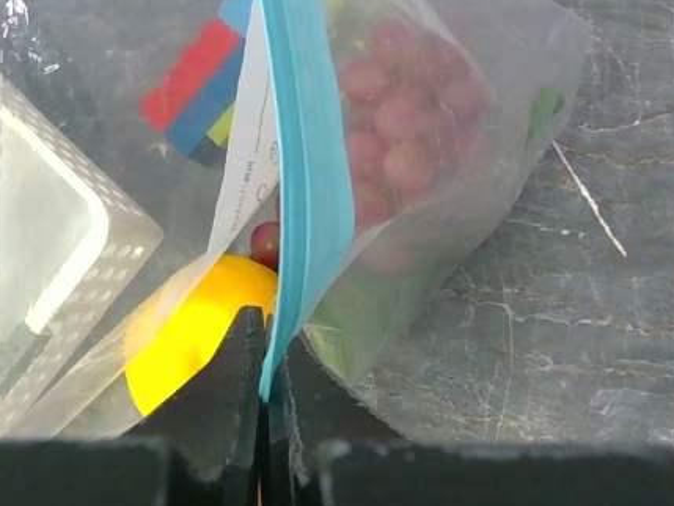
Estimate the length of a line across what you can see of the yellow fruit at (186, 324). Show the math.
Physical size ≈ 6.9 cm
Edges: (126, 374), (259, 264)
Apparent size = √((259 − 126)² + (374 − 264)²) = 173 px
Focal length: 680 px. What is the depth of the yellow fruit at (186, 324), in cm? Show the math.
Depth = focal length × physical size ÷ apparent size = 680 × 6.9 ÷ 173 = 27.1 cm
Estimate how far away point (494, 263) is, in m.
0.33
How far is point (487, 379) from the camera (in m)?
0.32
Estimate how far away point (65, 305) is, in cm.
29.8
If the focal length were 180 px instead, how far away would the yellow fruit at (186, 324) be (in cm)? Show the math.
Depth = focal length × physical size ÷ apparent size = 180 × 6.9 ÷ 173 = 7.2 cm
